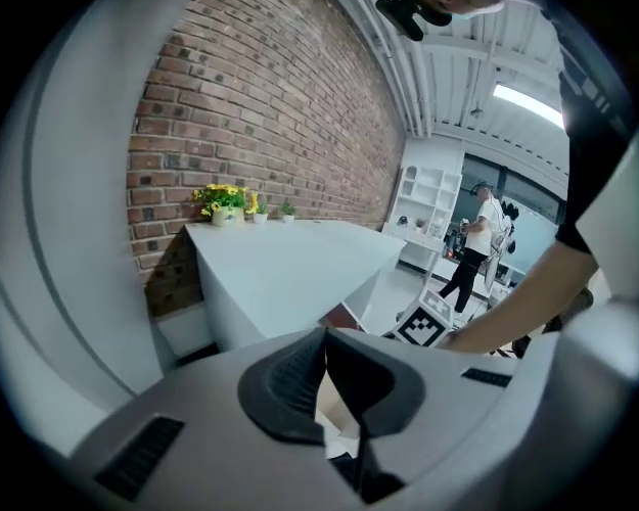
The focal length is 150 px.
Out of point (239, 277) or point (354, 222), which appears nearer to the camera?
point (239, 277)

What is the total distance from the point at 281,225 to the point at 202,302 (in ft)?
1.739

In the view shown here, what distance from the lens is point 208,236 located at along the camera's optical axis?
1.328 ft

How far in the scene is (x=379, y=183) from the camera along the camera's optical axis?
1903 millimetres

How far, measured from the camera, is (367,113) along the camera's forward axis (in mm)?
1084

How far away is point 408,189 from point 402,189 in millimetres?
106

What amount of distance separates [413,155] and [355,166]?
206.8cm

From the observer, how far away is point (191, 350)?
1.900ft

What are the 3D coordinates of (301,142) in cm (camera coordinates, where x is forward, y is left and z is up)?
(73.1, 10.2, 61.9)

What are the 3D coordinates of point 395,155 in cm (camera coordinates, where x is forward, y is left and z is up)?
(202.9, -118.4, 156.7)

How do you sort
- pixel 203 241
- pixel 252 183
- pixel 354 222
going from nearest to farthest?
1. pixel 203 241
2. pixel 252 183
3. pixel 354 222

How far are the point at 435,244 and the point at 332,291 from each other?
98.70 inches

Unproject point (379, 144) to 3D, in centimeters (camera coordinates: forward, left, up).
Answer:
(148.8, -69.4, 128.3)

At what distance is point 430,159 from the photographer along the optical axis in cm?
218.4

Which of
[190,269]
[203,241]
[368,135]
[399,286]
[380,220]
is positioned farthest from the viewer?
[380,220]

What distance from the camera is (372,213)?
206.7 centimetres

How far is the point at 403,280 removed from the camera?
7.410 feet

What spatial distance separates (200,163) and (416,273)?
3.282m

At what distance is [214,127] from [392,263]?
267.1cm

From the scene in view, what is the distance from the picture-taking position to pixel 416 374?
50 mm

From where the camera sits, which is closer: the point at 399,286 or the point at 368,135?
the point at 368,135

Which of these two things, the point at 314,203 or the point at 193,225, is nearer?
the point at 193,225

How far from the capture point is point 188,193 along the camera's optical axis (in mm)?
438
